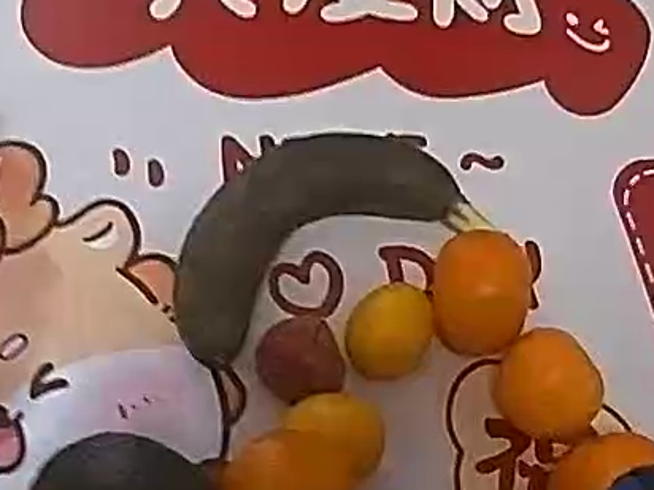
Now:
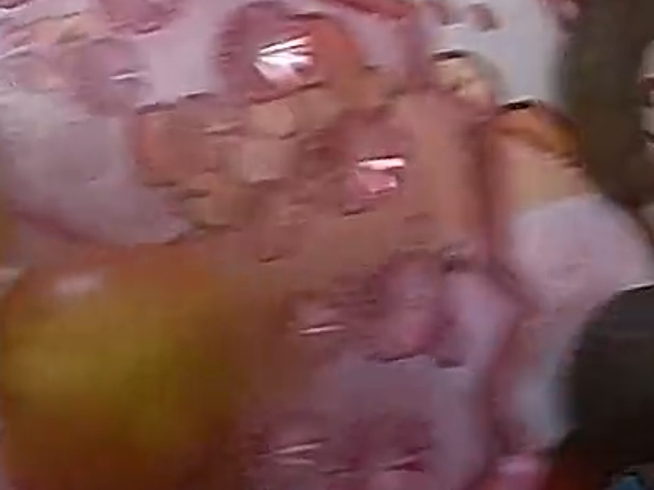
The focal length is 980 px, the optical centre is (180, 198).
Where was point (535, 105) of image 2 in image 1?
[166, 260]
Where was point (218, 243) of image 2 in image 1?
out of view
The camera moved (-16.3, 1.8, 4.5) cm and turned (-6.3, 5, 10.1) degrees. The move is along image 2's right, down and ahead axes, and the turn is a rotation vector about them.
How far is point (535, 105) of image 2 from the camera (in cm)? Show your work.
Same point in image 1: (166, 260)
Lens distortion: too large to triangulate
Depth ≈ 33.0 cm
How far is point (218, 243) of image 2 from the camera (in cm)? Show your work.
Same point in image 1: out of view, so can't triangulate
Depth ≈ 28.5 cm
